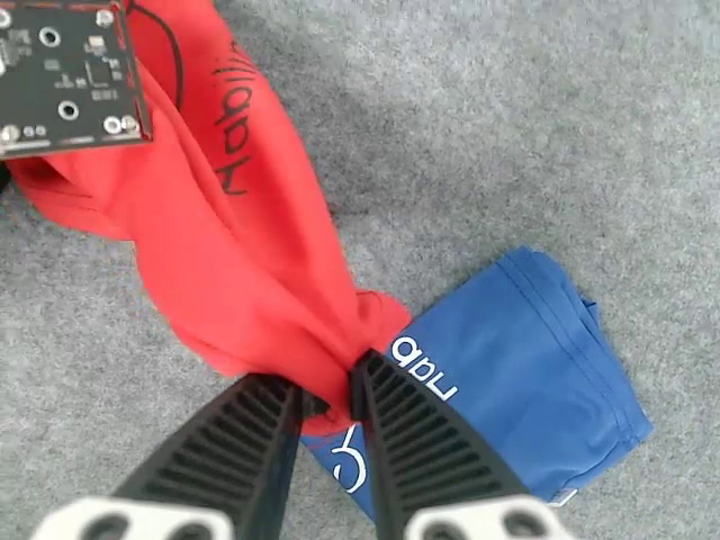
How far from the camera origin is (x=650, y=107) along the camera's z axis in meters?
0.302

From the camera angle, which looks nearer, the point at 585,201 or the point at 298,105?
the point at 298,105

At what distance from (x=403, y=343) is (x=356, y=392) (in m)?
0.140

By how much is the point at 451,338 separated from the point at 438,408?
0.160 m

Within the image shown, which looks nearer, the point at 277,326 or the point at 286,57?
the point at 277,326

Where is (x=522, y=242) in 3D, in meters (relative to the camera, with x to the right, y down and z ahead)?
(0.088, -0.016, 0.296)

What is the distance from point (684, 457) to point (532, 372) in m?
0.150

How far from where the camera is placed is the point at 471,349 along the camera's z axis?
267 mm

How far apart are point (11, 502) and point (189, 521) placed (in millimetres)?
250

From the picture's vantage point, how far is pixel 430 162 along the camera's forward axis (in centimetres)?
27.7

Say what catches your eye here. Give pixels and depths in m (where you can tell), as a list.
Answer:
- folded blue shirt (506, 384): 0.278 m
- red shirt (226, 259)
- circuit board (68, 73)

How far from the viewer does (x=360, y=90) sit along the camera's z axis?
26.5 centimetres

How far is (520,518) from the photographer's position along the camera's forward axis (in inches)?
2.98

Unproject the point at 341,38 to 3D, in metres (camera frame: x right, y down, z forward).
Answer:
(-0.015, -0.119, 0.261)

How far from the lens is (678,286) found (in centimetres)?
32.1

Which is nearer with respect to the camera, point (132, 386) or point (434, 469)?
point (434, 469)

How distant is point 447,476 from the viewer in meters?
0.087

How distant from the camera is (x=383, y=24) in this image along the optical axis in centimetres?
26.4
